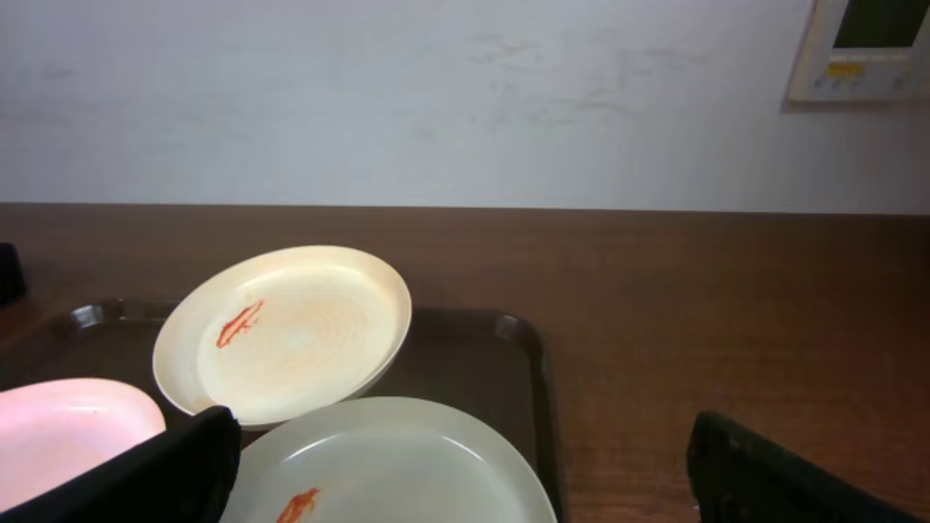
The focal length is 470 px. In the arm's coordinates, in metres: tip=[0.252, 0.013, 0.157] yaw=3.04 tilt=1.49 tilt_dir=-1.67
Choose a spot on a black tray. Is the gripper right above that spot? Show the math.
Black tray: pixel (470, 365)
Spot straight below the gripper: below the image
Offset right in the image ~ 0.002 m
Offset up in the image ~ 0.206 m
Image right, in the arm's axes = (cos(yaw), sin(yaw)) = (cos(3.04), sin(3.04)) = (-0.995, 0.101)
Image up, in the arm's axes = (-sin(yaw), cos(yaw)) = (-0.101, -0.995)
Move = offset right * image right + offset up * image up = 0.002 * (-0.995, 0.101) + 0.206 * (-0.101, -0.995) = (-0.023, -0.205) m
Target = tip + move = (0.252, 0.013) + (-0.023, -0.205) = (0.229, -0.192) m
Distance to move = sqrt((-0.023)**2 + (-0.205)**2) = 0.206 m
Lined up (within 0.02 m)? 0.206 >= 0.02, so no
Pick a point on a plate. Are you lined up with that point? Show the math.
Plate: pixel (279, 342)
Spot straight below the gripper: below the image
Offset right in the image ~ -0.145 m
Offset up in the image ~ 0.220 m
Image right, in the arm's axes = (cos(yaw), sin(yaw)) = (cos(3.04), sin(3.04)) = (-0.995, 0.101)
Image up, in the arm's axes = (-sin(yaw), cos(yaw)) = (-0.101, -0.995)
Move = offset right * image right + offset up * image up = -0.145 * (-0.995, 0.101) + 0.220 * (-0.101, -0.995) = (0.122, -0.234) m
Target = tip + move = (0.252, 0.013) + (0.122, -0.234) = (0.374, -0.221) m
Distance to move = sqrt(0.122**2 + (-0.234)**2) = 0.264 m
Lined up (within 0.02 m)? 0.264 >= 0.02, so no
